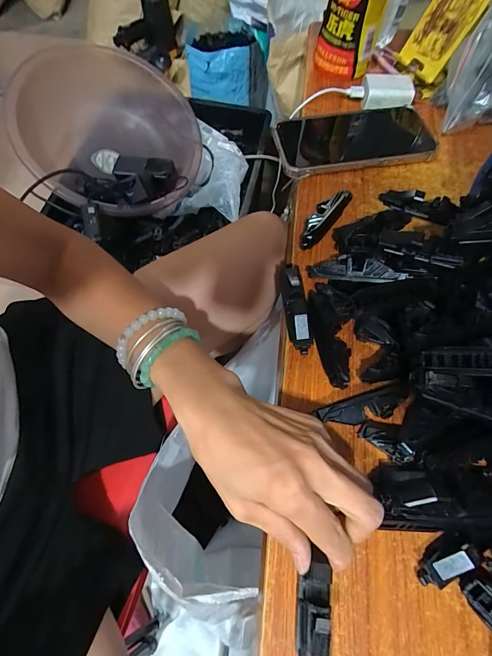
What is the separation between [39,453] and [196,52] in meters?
0.902

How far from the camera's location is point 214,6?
1.023m

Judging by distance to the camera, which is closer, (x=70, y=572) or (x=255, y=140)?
(x=70, y=572)

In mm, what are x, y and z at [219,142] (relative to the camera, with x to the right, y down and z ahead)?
(-59, -412, 760)

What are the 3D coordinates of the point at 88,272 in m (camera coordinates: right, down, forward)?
(-0.126, -0.045, 0.269)

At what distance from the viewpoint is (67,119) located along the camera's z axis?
74.3 centimetres

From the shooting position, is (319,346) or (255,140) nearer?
(319,346)

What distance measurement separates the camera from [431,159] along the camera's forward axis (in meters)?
0.375

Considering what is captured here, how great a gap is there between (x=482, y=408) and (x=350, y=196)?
0.221 metres

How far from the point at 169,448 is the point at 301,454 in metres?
0.252

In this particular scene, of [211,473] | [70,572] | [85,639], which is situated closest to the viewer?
[211,473]

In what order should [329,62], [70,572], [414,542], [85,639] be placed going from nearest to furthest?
[414,542] → [85,639] → [70,572] → [329,62]

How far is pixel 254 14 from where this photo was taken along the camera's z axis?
0.772 metres

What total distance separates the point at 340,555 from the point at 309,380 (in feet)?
0.383

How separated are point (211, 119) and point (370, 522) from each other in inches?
37.97

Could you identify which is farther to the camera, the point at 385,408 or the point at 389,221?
the point at 389,221

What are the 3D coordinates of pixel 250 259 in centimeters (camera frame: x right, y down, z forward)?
(0.4, -6.9, 34.9)

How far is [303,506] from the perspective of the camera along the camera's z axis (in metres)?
0.175

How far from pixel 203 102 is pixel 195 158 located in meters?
0.228

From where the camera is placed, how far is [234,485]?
7.56 inches

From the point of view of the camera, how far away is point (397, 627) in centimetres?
20.6

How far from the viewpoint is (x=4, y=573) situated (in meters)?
0.282

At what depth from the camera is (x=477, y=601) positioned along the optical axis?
0.205m
